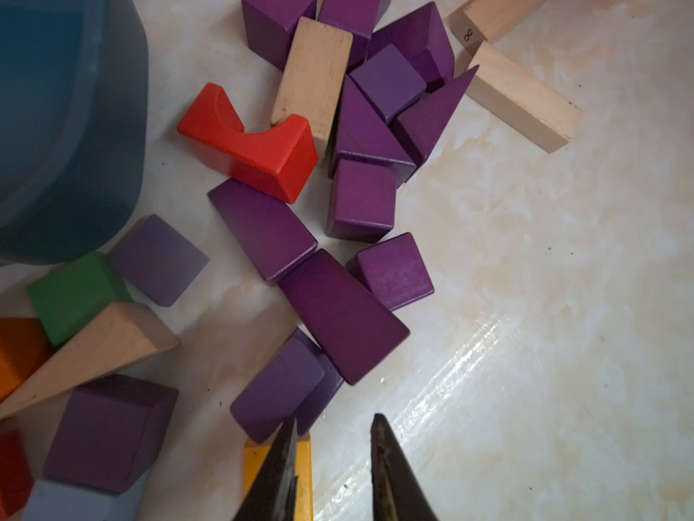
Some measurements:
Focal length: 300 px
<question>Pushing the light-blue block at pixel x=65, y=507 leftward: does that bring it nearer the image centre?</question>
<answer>No</answer>
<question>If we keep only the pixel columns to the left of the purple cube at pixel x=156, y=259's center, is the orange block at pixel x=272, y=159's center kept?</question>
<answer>No</answer>
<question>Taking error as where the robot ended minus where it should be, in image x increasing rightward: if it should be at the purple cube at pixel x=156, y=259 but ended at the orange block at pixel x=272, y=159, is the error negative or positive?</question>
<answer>Positive</answer>
